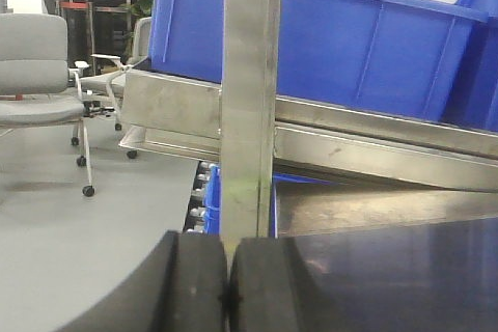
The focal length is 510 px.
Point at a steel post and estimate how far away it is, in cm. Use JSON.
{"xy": [255, 77], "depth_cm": 58.5}
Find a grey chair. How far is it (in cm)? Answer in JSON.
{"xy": [28, 87], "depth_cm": 277.4}
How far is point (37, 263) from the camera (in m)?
2.060
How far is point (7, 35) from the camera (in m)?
2.744
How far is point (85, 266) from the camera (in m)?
2.033
